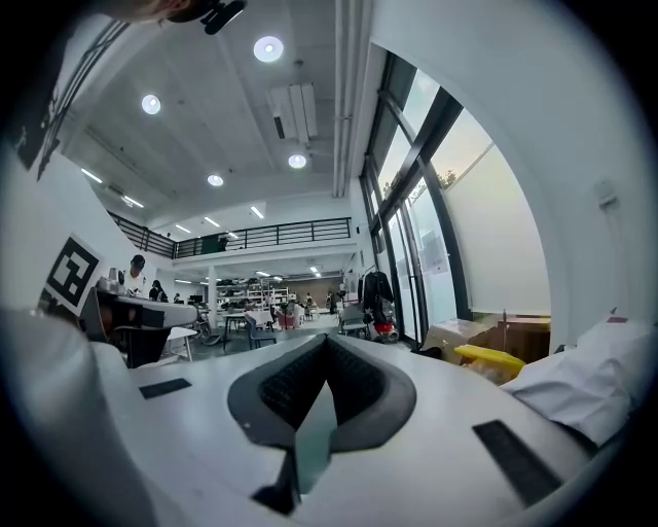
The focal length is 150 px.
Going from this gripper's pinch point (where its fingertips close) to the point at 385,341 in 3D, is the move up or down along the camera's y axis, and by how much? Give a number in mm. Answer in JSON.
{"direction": "down", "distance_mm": 1456}

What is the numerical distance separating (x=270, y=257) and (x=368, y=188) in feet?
12.317

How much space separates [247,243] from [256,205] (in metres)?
1.638

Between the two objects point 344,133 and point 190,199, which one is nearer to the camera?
point 344,133

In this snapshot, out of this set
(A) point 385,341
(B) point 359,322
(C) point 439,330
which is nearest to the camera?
(C) point 439,330

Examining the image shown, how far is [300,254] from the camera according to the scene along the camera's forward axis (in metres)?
5.012

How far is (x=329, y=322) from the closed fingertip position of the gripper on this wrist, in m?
5.672

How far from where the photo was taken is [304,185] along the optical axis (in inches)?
217.09

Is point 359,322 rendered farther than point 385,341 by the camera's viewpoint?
Yes

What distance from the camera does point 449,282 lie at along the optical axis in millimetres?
1413

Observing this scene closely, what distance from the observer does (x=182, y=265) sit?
16.580ft

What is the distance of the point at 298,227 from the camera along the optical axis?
5.398 m

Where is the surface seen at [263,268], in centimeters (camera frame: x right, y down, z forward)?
(-257.0, 34.0, 604.1)

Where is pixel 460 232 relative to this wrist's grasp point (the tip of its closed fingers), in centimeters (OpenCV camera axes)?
(131.6, -32.5, 113.8)

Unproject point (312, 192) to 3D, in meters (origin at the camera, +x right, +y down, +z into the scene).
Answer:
(-0.559, -2.481, 5.498)

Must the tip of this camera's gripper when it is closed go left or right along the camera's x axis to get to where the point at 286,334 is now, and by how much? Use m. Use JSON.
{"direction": "left", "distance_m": 1.153}

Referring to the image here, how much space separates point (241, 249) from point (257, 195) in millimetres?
2222

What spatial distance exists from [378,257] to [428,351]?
2.976 metres

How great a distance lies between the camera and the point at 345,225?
5.363m

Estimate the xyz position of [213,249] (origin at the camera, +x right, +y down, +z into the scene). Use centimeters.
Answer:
(-446.8, -39.8, 531.4)

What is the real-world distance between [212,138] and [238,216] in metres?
3.127

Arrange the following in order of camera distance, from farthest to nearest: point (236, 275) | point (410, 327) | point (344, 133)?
1. point (236, 275)
2. point (344, 133)
3. point (410, 327)

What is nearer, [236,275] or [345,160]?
[345,160]

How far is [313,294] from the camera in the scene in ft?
22.001

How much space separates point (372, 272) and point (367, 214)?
2010 mm

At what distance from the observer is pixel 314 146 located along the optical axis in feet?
14.033

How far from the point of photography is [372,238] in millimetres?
4054
